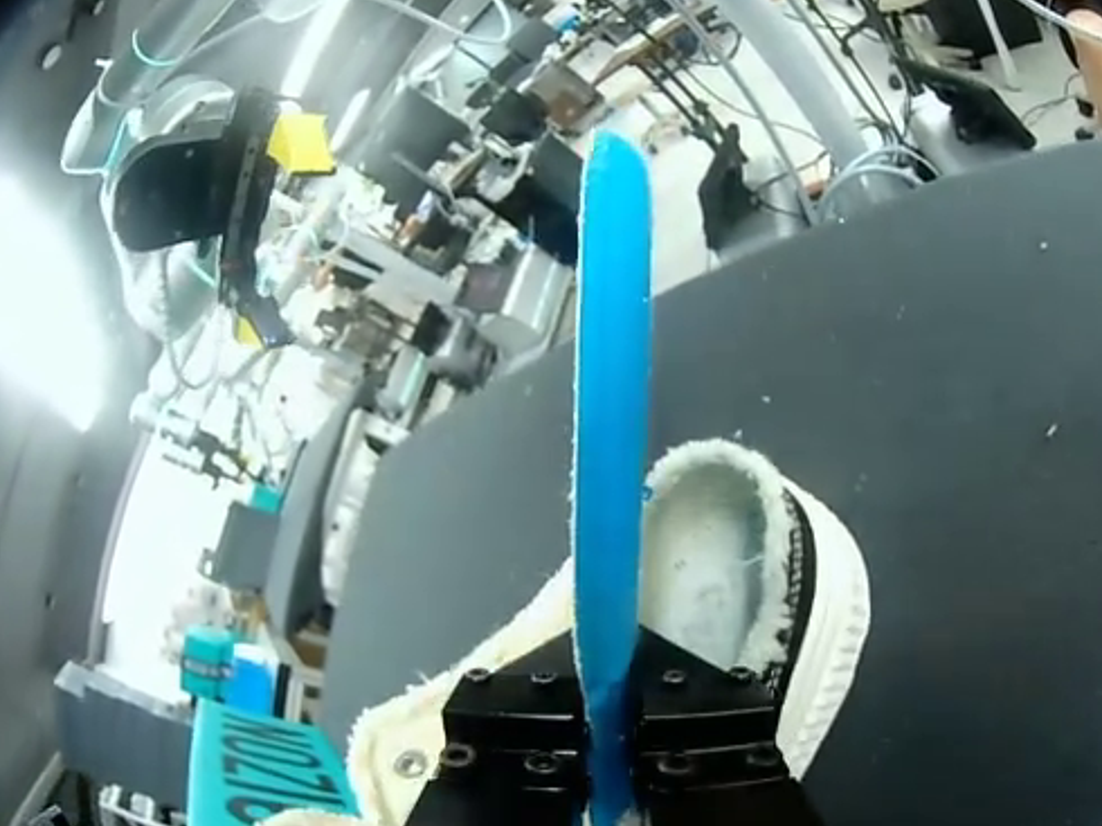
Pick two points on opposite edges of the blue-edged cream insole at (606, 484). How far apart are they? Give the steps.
True size ≈ 1.0 cm
Edge pixels: (575, 484), (642, 485)
Apparent size = sqrt((642 - 575)^2 + (485 - 484)^2) = 67 px
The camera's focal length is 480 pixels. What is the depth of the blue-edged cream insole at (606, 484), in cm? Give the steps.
Depth = focal length * true size / apparent size = 480 * 1.0 / 67 = 7.2 cm
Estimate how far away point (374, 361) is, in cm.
346.8
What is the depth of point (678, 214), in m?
1.76
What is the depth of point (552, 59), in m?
3.07
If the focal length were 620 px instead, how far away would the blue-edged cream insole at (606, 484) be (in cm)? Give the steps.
Depth = focal length * true size / apparent size = 620 * 1.0 / 67 = 9.3 cm
